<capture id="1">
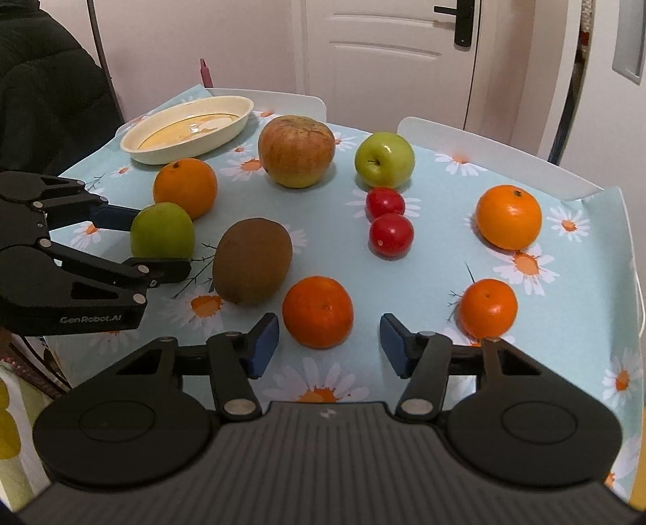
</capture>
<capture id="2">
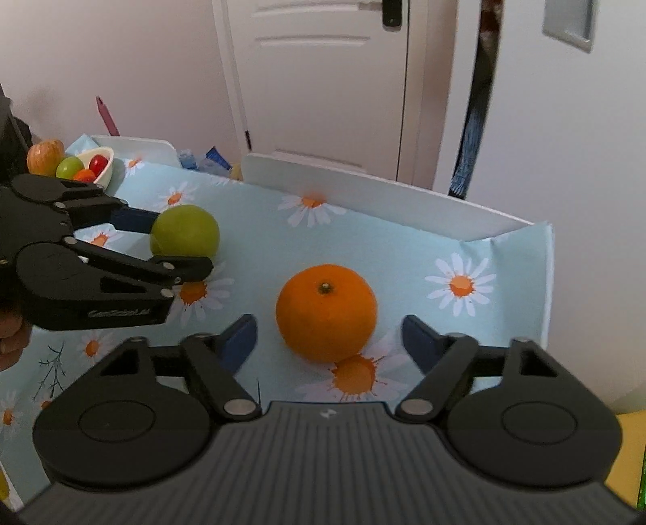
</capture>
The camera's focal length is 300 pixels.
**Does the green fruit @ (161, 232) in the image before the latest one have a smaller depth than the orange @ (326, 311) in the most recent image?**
No

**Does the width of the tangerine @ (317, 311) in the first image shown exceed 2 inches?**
No

